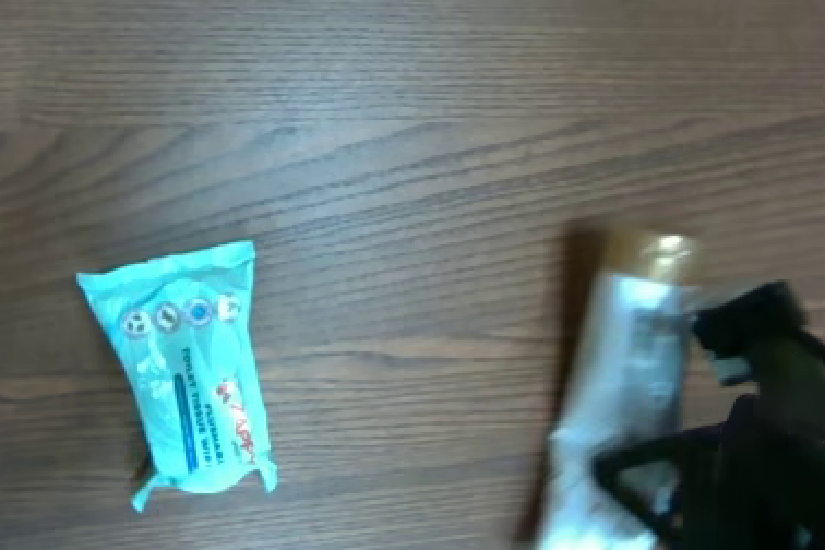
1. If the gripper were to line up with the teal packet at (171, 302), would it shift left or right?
left
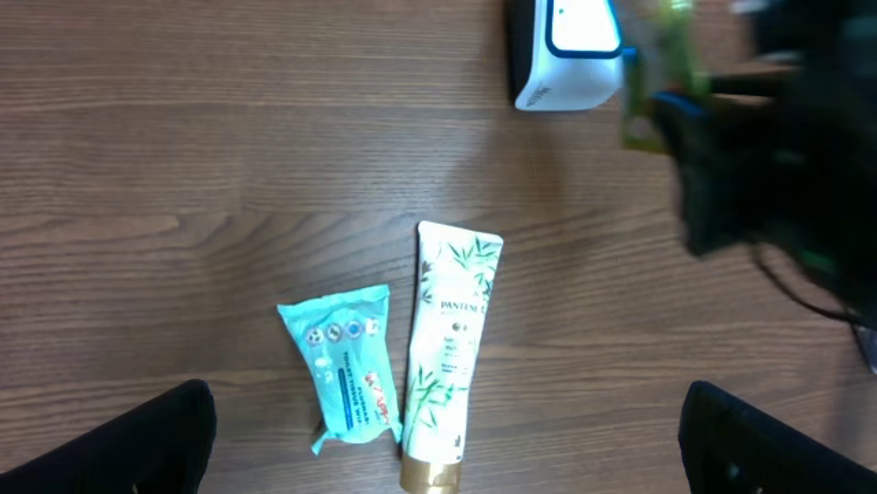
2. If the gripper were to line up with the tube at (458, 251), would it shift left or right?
right
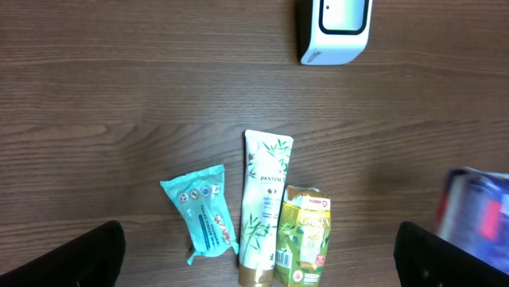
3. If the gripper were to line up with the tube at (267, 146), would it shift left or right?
right
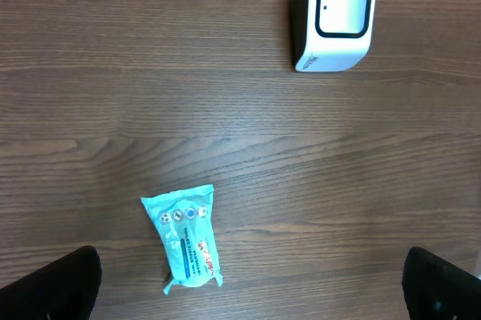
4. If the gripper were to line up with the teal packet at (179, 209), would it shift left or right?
left
